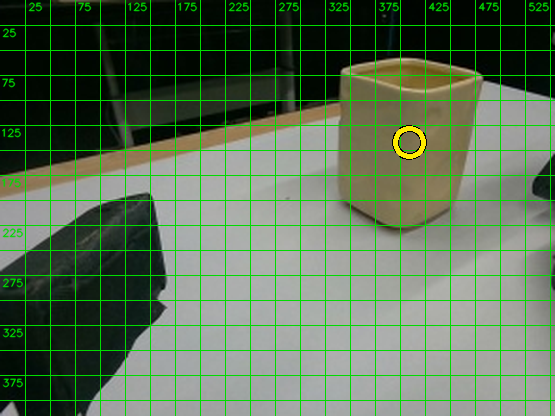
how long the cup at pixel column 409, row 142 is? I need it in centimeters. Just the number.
14
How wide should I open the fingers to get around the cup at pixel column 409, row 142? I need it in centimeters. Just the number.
10
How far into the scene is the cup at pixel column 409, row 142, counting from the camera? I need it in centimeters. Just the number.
27
